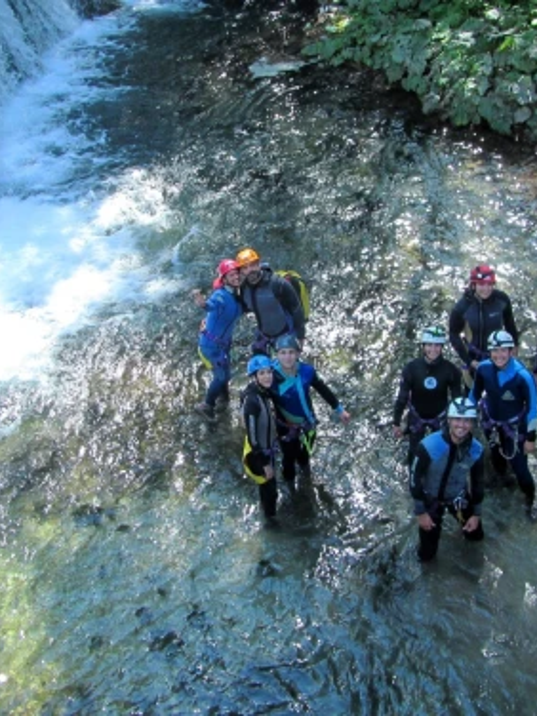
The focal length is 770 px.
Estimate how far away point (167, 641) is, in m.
6.70
